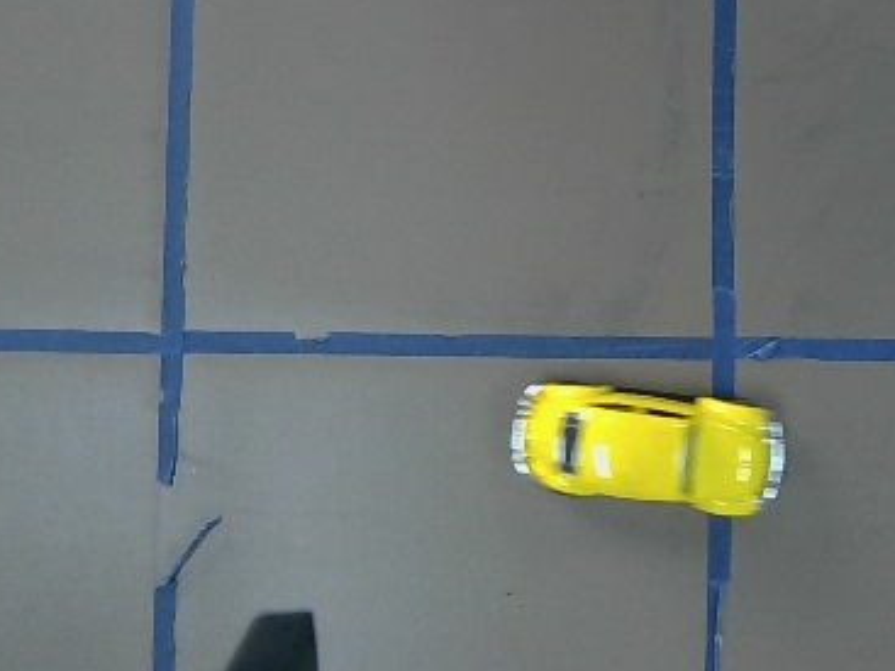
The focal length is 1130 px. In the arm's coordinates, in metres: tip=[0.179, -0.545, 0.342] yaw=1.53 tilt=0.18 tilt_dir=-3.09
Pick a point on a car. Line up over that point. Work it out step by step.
Car: at (591, 440)
Spot straight below the gripper: (617, 424)
Gap right in the image ≈ -0.011 m
Gap up in the image ≈ -0.006 m
Image right, in the arm's axes = (cos(yaw), sin(yaw)) = (cos(1.53), sin(1.53)) = (0.041, 0.999)
Image up, in the arm's axes = (-sin(yaw), cos(yaw)) = (-0.999, 0.041)
Move = gap right * image right + gap up * image up = -0.011 * (0.041, 0.999) + (-0.006) * (-0.999, 0.041) = (0.006, -0.011) m
Goal = tip + move = (0.179, -0.545) + (0.006, -0.011) = (0.185, -0.556) m
Length of the move = sqrt(0.006^2 + (-0.011)^2) = 0.013 m
Lined up before the move (within 0.02 m)? 0.013 < 0.02, so yes
